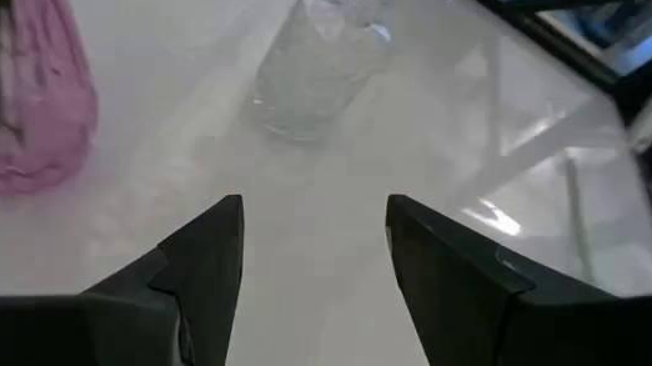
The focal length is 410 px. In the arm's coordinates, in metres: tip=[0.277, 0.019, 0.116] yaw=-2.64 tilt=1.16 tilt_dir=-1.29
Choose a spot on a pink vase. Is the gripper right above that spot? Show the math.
Pink vase: at (0, 104)
Spot straight below the gripper: (181, 346)
Offset right in the image ~ -0.103 m
Offset up in the image ~ 0.061 m
Image right, in the arm's axes = (cos(yaw), sin(yaw)) = (cos(-2.64), sin(-2.64)) = (-0.877, -0.481)
Image up, in the arm's axes = (-sin(yaw), cos(yaw)) = (0.481, -0.877)
Move = offset right * image right + offset up * image up = -0.103 * (-0.877, -0.481) + 0.061 * (0.481, -0.877) = (0.120, -0.004) m
Target = tip + move = (0.277, 0.019) + (0.120, -0.004) = (0.397, 0.015) m
Distance to move = sqrt(0.120**2 + (-0.004)**2) = 0.120 m
Lined up (within 0.02 m)? 0.120 >= 0.02, so no
